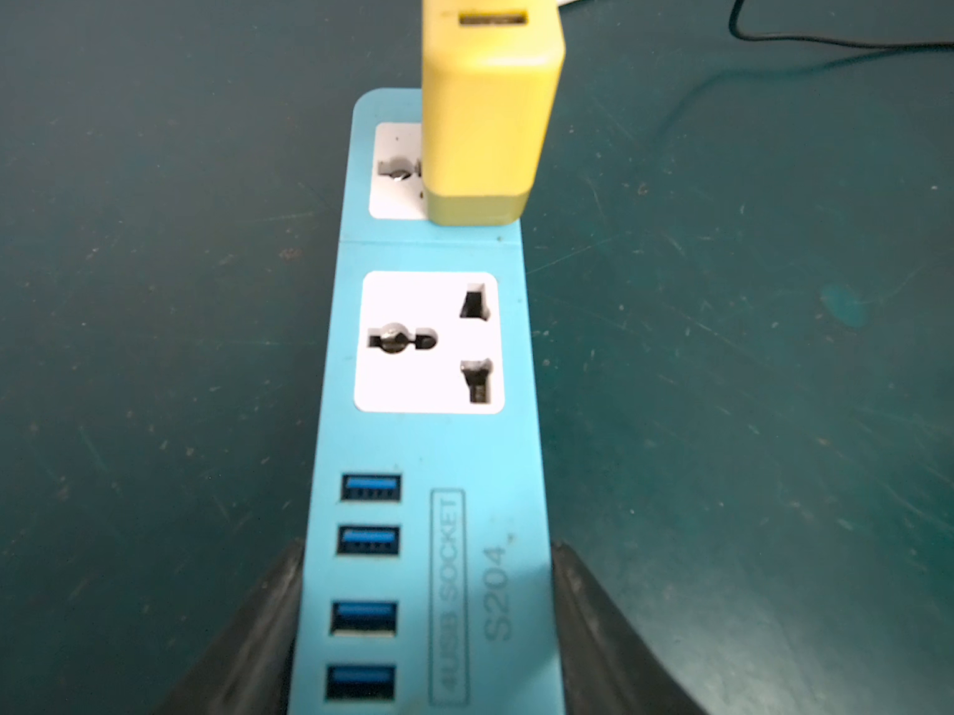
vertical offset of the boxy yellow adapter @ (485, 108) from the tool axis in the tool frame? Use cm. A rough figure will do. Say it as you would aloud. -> nine centimetres up
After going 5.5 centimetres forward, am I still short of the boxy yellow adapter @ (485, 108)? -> no
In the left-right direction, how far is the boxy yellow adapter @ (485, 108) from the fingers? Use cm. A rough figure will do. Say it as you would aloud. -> one centimetre right
